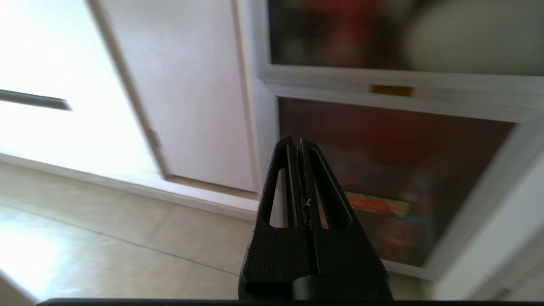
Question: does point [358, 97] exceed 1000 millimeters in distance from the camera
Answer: no

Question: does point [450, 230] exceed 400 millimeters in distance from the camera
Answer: yes

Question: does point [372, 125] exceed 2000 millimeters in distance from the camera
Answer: no

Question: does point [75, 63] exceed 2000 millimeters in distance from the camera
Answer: no

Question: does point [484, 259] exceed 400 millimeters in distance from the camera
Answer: yes

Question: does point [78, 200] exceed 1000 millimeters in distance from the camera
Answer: yes

